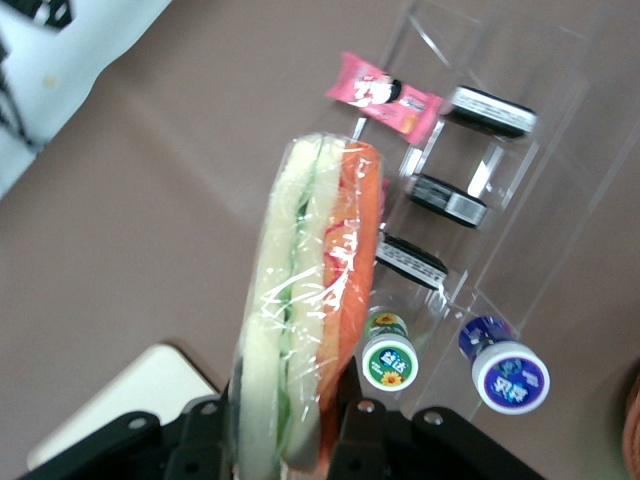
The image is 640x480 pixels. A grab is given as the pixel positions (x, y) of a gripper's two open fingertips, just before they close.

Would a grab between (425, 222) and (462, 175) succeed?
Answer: Yes

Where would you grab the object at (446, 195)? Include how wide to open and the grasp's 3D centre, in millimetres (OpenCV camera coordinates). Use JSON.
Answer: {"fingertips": [[430, 221], [453, 176]], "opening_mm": 51, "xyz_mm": [120, -42, 396]}

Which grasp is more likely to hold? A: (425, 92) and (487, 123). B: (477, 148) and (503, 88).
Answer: B

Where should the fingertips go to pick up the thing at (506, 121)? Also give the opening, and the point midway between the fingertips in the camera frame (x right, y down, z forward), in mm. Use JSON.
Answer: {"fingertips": [[472, 140], [493, 91]], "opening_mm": 50, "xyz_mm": [156, -123, 377]}

